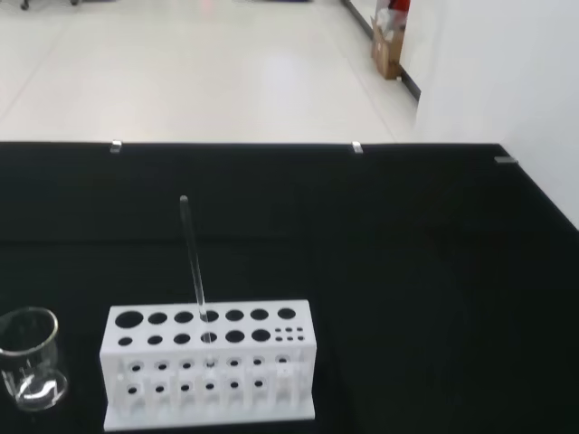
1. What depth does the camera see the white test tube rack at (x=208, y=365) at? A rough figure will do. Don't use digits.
sixty-two centimetres
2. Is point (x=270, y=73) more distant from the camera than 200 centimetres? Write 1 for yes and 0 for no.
1
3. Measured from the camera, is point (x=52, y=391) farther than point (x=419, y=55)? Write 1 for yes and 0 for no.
0
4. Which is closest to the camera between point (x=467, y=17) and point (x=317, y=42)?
point (x=467, y=17)
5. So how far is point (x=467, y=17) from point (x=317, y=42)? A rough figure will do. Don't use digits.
two hundred ninety-four centimetres
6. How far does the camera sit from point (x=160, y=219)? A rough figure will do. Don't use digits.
ninety-two centimetres
